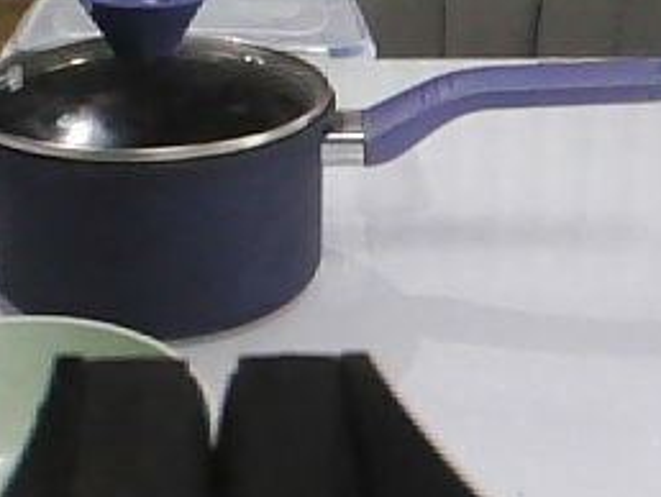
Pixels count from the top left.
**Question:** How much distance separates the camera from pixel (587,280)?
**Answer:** 62.2 centimetres, roughly.

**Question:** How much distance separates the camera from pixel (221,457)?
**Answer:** 10.6 centimetres, roughly.

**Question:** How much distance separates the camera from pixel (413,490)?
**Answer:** 9.8 centimetres, roughly.

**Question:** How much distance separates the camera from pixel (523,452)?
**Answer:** 49.2 centimetres, roughly.

